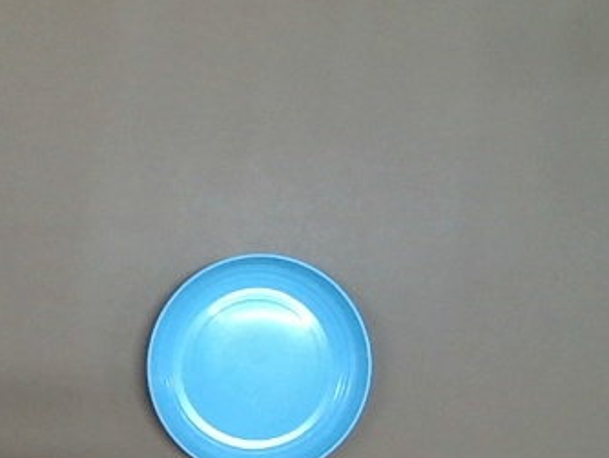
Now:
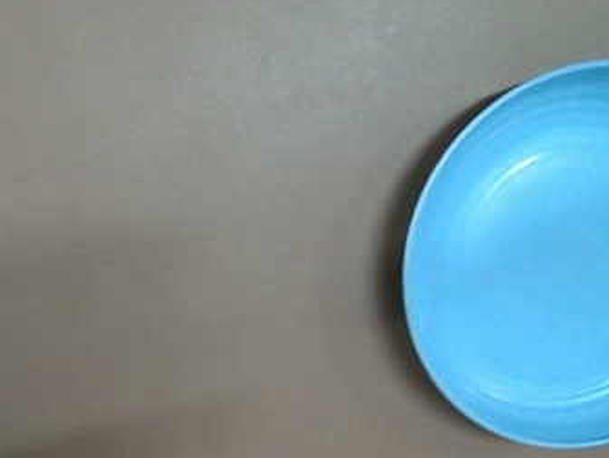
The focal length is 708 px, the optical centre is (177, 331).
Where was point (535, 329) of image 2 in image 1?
[225, 397]
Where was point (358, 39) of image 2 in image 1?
[174, 203]
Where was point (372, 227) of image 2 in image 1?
[151, 305]
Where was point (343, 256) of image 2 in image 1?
[130, 315]
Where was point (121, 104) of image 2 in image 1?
[37, 190]
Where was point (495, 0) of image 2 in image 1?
[253, 210]
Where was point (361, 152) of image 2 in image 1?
[158, 262]
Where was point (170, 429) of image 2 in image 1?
out of view
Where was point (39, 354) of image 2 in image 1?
out of view
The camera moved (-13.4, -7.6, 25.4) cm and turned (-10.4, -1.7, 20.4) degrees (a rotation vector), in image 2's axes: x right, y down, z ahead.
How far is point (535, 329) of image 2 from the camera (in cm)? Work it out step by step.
Match in image 1: (225, 397)
Lens distortion: small
Without the rotation = (225, 397) rotated by (10.4, 1.7, -20.4) degrees = (243, 246)
Shift in x = 243 - 535 = -292 px
Pixels from centre = 243 - 177 = 66 px
Depth = (focal length * move right - pixels from centre * move ahead) / shift = (708 * (-13.4) - 66 * 25.4) / (-292) = (-9487.2 - 1676.4) / (-292) = -11163.6 / (-292) = 38.2 cm
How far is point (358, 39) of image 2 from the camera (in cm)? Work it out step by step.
Match in image 1: (174, 203)
Lens distortion: small
Without the rotation = (174, 203) rotated by (10.4, 1.7, -20.4) degrees = (125, 73)
Shift in x = 125 - 358 = -233 px
Pixels from centre = 125 - 177 = -52 px
Depth = (focal length * move right - pixels from centre * move ahead) / shift = (708 * (-13.4) - (-52) * 25.4) / (-233) = (-9487.2 - (-1320.8)) / (-233) = -8166.4 / (-233) = 35.0 cm
